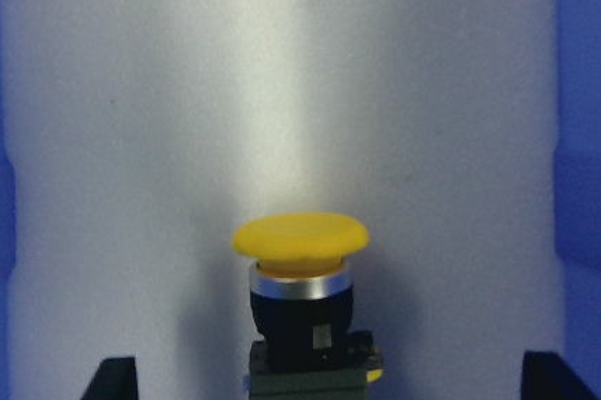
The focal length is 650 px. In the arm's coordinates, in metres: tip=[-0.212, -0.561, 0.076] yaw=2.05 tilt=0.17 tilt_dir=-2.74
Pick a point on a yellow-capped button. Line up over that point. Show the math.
Yellow-capped button: at (304, 329)
Going straight down, the gripper lands at: (321, 356)
Gap right in the picture ~ -0.004 m
Gap up in the picture ~ 0.008 m
Picture right, in the arm's axes = (cos(yaw), sin(yaw)) = (cos(2.05), sin(2.05)) = (-0.461, 0.887)
Picture up, in the arm's axes = (-sin(yaw), cos(yaw)) = (-0.887, -0.461)
Move = gap right * picture right + gap up * picture up = -0.004 * (-0.461, 0.887) + 0.008 * (-0.887, -0.461) = (-0.005, -0.007) m
New position = tip + move = (-0.212, -0.561) + (-0.005, -0.007) = (-0.217, -0.568) m
Length of the move = sqrt((-0.005)**2 + (-0.007)**2) = 0.009 m
Lined up before moving (within 0.02 m)? 0.009 < 0.02, so yes
